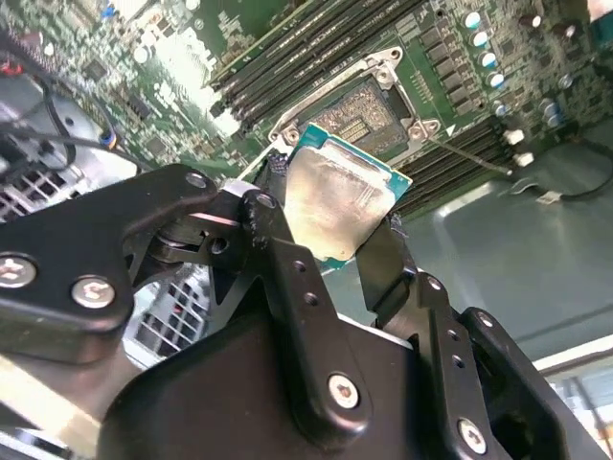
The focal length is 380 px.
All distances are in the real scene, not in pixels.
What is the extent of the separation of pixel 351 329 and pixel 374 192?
0.067 metres

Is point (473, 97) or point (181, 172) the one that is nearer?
point (181, 172)

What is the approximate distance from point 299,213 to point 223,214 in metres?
0.044

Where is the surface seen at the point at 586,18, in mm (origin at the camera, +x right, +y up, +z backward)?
(148, 110, -197)

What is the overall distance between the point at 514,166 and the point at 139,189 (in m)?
0.264

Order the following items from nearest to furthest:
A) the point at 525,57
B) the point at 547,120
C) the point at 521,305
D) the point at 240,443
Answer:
the point at 240,443, the point at 521,305, the point at 525,57, the point at 547,120

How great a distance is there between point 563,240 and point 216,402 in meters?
0.230

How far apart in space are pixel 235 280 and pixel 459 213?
225 mm

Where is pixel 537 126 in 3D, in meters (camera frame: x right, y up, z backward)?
(0.160, 0.070, -0.258)

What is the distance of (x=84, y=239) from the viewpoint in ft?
0.226

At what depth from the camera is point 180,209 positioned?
93 mm

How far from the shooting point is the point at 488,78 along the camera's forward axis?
23.6 centimetres

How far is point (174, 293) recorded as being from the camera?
1.110 feet

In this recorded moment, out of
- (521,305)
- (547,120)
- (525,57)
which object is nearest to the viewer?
(521,305)

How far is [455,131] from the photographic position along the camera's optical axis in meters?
0.261

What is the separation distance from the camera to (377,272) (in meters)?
0.138

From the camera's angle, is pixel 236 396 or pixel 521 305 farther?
pixel 521 305

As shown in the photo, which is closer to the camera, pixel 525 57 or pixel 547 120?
pixel 525 57

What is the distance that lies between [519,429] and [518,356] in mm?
20

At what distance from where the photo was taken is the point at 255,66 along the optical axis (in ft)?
0.772

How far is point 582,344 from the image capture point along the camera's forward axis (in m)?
0.168

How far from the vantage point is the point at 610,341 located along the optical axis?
162 mm

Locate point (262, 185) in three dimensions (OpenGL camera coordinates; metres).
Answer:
(-0.015, 0.015, -0.136)
